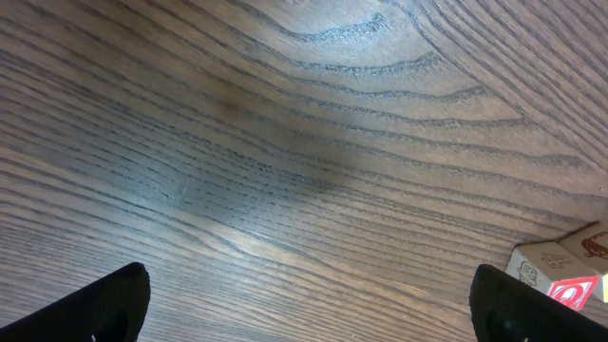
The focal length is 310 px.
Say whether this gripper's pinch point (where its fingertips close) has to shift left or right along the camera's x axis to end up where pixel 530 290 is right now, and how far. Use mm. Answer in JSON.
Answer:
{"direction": "right", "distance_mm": 57}

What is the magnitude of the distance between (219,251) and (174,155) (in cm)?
5.9

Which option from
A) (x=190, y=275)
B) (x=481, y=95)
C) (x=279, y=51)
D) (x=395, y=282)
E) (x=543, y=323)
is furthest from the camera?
(x=395, y=282)

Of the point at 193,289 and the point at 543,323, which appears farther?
the point at 193,289

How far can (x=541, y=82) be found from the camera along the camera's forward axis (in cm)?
14.9

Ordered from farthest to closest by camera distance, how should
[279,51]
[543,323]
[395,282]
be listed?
[395,282]
[279,51]
[543,323]

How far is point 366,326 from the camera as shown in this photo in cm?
21.5

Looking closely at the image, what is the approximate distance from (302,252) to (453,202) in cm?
9.1

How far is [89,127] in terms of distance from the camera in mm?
130

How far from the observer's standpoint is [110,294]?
76 millimetres

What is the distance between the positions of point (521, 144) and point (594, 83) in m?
0.043

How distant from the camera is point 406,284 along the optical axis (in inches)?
7.91

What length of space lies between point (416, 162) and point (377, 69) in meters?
0.054

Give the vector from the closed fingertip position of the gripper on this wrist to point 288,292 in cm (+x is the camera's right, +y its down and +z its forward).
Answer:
(-0.9, 4.0, 9.4)

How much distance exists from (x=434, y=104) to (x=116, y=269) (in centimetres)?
18.4

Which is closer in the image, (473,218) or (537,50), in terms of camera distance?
(537,50)

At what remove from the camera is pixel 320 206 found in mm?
164

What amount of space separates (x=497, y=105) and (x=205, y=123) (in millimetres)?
140

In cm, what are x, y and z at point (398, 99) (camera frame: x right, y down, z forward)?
(4.3, -3.4, 14.3)

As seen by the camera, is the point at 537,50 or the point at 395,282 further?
the point at 395,282

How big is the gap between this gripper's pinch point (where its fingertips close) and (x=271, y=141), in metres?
0.070

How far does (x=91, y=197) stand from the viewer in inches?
5.67

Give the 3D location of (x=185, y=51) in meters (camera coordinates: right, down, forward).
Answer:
(-0.048, -0.048, 0.122)

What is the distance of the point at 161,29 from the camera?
0.118 m

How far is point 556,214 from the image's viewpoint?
0.192 m

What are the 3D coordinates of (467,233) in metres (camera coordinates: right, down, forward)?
(0.100, 0.038, 0.188)

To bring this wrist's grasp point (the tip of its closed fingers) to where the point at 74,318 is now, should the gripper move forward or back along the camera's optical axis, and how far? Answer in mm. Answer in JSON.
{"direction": "back", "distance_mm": 30}
